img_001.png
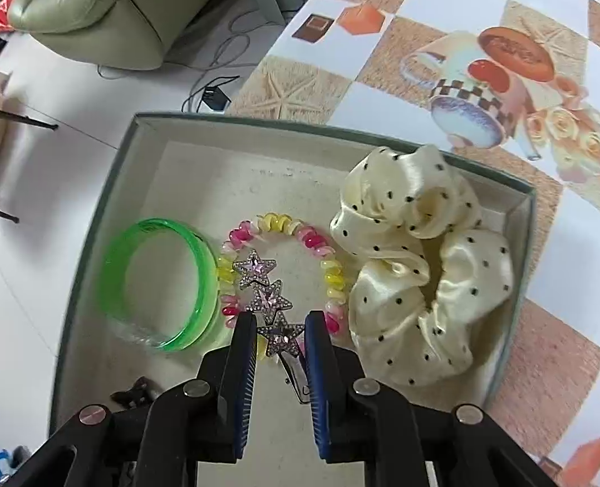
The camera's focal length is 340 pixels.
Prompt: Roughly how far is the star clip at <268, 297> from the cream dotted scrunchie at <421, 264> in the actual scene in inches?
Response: 2.6

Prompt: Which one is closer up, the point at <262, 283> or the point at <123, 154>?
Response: point at <262, 283>

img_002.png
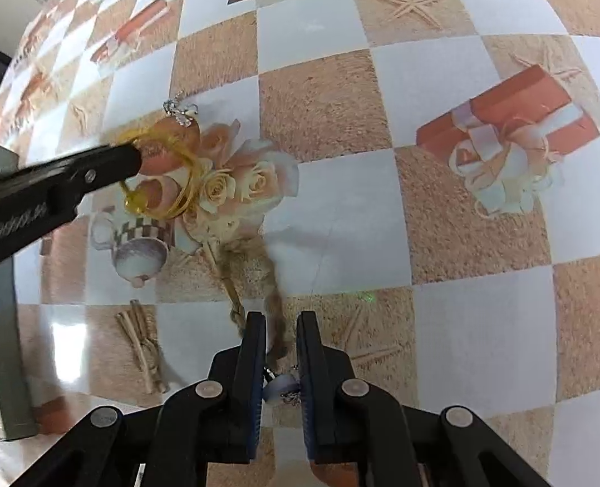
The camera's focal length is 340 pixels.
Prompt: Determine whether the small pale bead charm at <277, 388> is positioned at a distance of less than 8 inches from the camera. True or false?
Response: true

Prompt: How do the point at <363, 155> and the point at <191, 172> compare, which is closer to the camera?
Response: point at <363, 155>

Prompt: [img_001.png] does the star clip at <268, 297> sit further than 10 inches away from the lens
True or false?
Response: false

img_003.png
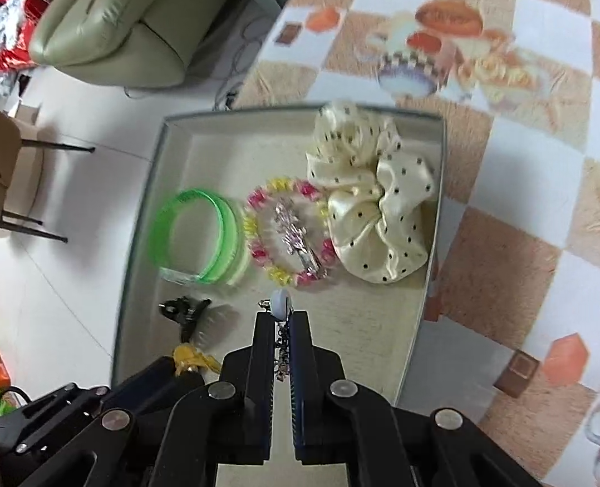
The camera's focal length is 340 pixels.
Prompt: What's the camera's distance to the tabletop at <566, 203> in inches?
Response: 6.2

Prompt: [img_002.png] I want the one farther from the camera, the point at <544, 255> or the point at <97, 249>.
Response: point at <97, 249>

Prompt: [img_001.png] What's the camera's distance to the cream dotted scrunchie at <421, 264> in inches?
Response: 5.1

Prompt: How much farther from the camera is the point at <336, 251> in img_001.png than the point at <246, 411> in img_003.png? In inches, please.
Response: 3.5

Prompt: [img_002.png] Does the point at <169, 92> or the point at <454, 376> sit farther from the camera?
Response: point at <169, 92>

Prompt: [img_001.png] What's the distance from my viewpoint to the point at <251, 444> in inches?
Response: 6.0

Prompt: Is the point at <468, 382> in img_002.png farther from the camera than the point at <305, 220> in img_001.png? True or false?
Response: false

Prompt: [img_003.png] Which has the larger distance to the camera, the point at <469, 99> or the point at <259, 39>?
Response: point at <259, 39>

